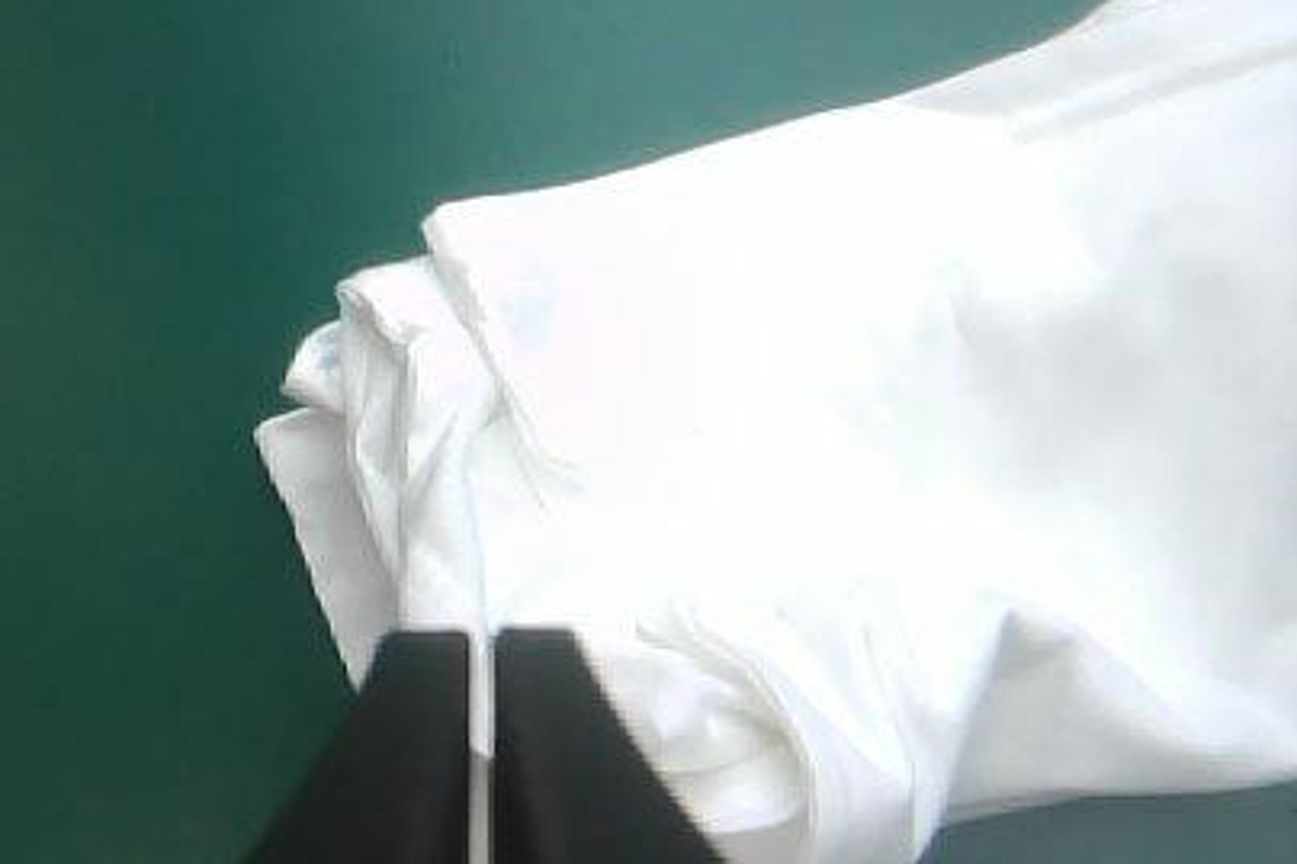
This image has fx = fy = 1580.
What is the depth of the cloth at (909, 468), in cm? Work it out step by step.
True span: about 16.4 cm
Edges: (800, 120), (1015, 804)
Span in pixels = sqrt((1015 - 800)^2 + (804 - 120)^2) = 717 px
Distance = focal length * true span / span in pixels = 1580 * 16.4 / 717 = 36.1 cm
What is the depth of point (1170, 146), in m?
0.363
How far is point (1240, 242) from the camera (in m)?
0.353
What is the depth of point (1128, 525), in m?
0.350
